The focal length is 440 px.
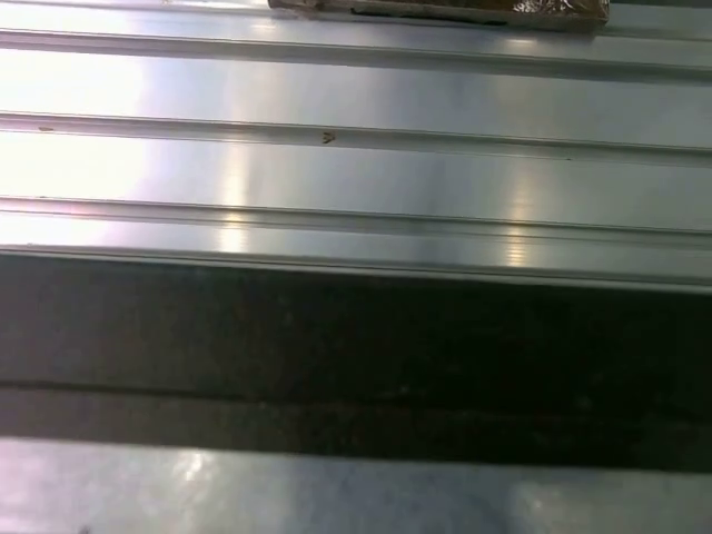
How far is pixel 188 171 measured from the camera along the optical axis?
0.202 meters

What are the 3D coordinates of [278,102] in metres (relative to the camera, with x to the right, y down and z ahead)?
(-0.035, -0.079, 0.206)

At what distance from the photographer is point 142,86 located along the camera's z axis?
0.206 meters

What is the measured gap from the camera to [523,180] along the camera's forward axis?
0.202m

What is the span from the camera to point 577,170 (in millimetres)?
203

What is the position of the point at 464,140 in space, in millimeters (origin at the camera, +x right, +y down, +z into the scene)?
(52, -61, 206)

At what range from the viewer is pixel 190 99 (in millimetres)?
206

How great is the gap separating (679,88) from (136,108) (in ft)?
0.843

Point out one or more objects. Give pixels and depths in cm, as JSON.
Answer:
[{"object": "ribbed metal table", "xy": [356, 167], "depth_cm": 20.3}]

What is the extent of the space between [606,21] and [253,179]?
0.589ft

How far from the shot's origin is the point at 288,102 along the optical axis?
0.206 meters

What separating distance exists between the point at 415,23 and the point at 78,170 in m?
0.172

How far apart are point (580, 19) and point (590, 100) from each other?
36 millimetres

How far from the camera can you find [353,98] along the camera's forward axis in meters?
0.206

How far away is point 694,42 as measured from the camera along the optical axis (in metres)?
0.209
